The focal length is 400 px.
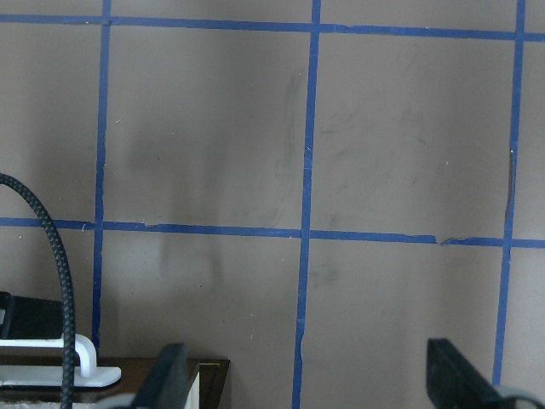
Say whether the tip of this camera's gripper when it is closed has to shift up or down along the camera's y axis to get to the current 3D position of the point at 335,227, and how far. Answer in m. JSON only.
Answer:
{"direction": "up", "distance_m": 0.033}

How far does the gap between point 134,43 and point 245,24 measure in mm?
130

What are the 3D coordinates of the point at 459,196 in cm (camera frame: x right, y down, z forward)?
(21.8, -1.1, 46.3)

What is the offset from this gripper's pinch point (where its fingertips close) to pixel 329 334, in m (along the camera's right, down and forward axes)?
(0.055, 0.096, 0.313)

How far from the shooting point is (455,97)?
45.7 cm

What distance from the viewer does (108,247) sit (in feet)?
1.541

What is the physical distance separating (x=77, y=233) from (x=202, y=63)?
9.81 inches

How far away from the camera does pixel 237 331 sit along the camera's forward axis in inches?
18.66

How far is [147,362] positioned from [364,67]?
42.4 centimetres

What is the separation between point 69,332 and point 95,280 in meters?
0.184

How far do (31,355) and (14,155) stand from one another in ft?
0.795

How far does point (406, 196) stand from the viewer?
1.521 ft

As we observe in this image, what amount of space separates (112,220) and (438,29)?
439mm

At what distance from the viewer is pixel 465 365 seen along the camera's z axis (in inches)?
4.84

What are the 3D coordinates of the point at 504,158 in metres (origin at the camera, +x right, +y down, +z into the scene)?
(0.269, -0.055, 0.460)

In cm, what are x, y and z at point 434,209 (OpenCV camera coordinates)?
(18.9, 0.4, 46.4)

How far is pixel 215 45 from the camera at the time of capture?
0.456 m

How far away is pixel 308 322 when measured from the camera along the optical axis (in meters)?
0.472

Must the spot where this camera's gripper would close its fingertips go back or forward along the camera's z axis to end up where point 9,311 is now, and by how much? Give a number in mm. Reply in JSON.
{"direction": "forward", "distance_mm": 151}

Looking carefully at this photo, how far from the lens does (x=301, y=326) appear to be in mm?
473

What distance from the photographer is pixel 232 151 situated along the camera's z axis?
0.463 meters

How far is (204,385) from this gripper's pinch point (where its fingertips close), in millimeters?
304
